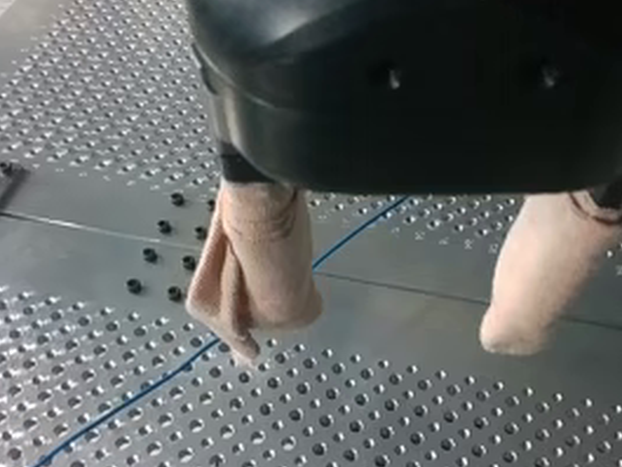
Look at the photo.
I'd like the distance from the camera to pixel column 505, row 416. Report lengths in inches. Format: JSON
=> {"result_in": 18.1}
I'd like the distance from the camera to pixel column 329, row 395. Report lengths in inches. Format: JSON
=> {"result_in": 18.8}
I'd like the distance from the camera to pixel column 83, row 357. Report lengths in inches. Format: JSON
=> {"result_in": 19.4}
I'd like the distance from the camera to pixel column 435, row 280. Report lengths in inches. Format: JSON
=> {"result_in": 21.1}
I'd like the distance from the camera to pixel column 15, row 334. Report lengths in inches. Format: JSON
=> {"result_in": 20.0}
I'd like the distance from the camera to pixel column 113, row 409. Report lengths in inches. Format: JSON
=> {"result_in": 18.3}
